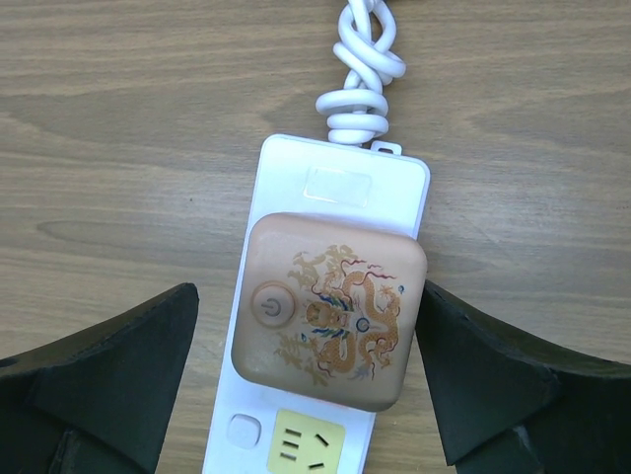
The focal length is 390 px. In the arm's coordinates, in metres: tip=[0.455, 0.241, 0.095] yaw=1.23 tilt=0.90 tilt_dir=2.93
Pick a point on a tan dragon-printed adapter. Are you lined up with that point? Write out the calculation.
Tan dragon-printed adapter: at (330, 307)
Going straight down, the gripper lands at: (303, 290)
Offset right in the picture ≈ 0.014 m
Offset up in the picture ≈ -0.003 m
Picture right, in the arm's axes = (cos(yaw), sin(yaw)) = (cos(1.23), sin(1.23)) = (0.334, 0.942)
Picture up, in the arm's axes = (-sin(yaw), cos(yaw)) = (-0.942, 0.334)
Move = offset right × picture right + offset up × picture up = 0.014 × (0.334, 0.942) + (-0.003) × (-0.942, 0.334) = (0.008, 0.012) m
New position = tip + move = (0.455, 0.241) + (0.008, 0.012) = (0.463, 0.253) m
Length of the move = √(0.008² + 0.012²) = 0.014 m
Lined up (within 0.02 m)? 0.014 < 0.02, so yes
